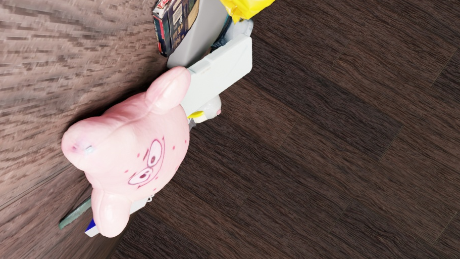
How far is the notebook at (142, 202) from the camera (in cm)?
73.6
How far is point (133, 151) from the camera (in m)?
0.43
